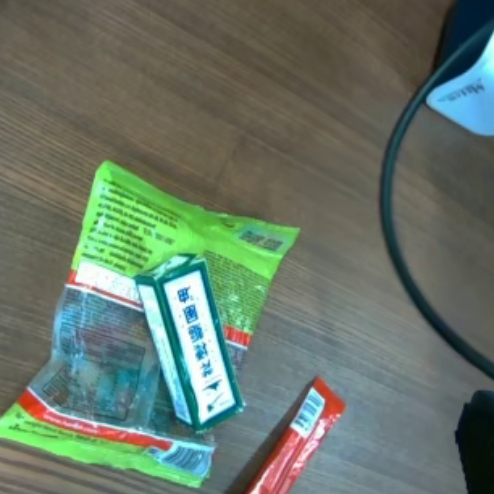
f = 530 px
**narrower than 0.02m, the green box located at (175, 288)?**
no

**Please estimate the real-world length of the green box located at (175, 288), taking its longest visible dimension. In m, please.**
0.10m

